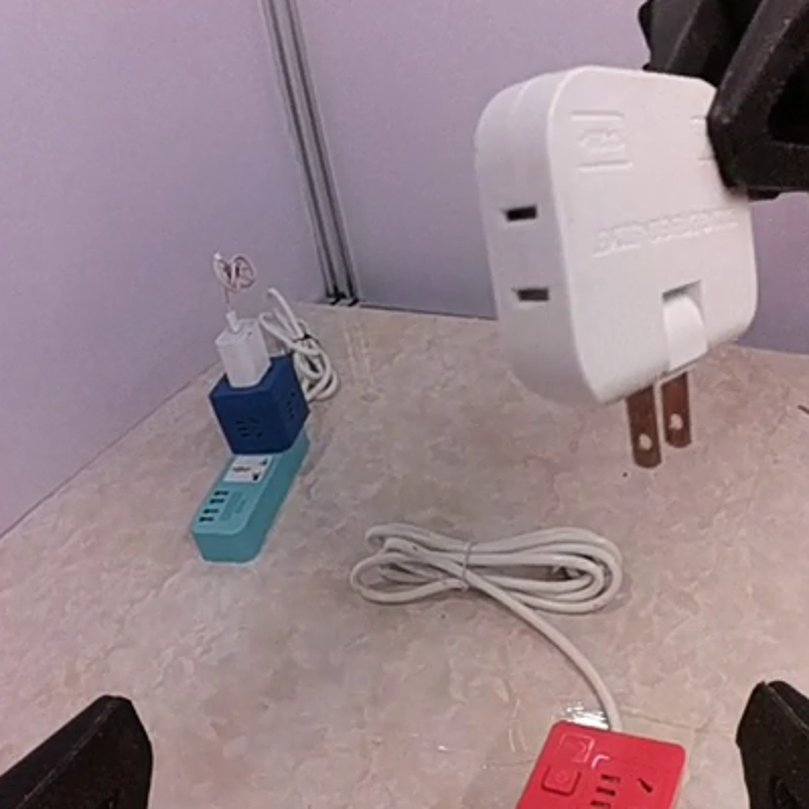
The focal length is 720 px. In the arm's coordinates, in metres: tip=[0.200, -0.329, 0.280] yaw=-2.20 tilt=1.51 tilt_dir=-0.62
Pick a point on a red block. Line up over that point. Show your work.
Red block: pixel (599, 797)
Spot straight below the gripper: below the picture
Gap right in the picture ≈ 0.039 m
Gap up in the picture ≈ 0.074 m
Picture right, in the arm's axes = (cos(yaw), sin(yaw)) = (cos(-2.20), sin(-2.20)) = (-0.589, -0.808)
Picture up, in the arm's axes = (-sin(yaw), cos(yaw)) = (0.808, -0.589)
Move = gap right × picture right + gap up × picture up = 0.039 × (-0.589, -0.808) + 0.074 × (0.808, -0.589) = (0.037, -0.075) m
Goal = tip + move = (0.200, -0.329) + (0.037, -0.075) = (0.237, -0.404) m
Length of the move = √(0.037² + (-0.075)²) = 0.084 m
Lined up already (within 0.02 m)? 0.084 ≥ 0.02, so no
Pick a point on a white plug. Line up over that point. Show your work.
White plug: pixel (617, 230)
Spot straight below the gripper: below the picture
Gap right in the picture ≈ 0.037 m
Gap up in the picture ≈ 0.051 m
Picture right, in the arm's axes = (cos(yaw), sin(yaw)) = (cos(-2.20), sin(-2.20)) = (-0.589, -0.808)
Picture up, in the arm's axes = (-sin(yaw), cos(yaw)) = (0.808, -0.589)
Move = gap right × picture right + gap up × picture up = 0.037 × (-0.589, -0.808) + 0.051 × (0.808, -0.589) = (0.019, -0.060) m
Goal = tip + move = (0.200, -0.329) + (0.019, -0.060) = (0.219, -0.389) m
Length of the move = √(0.019² + (-0.060)²) = 0.063 m
Lined up already (within 0.02 m)? 0.063 ≥ 0.02, so no
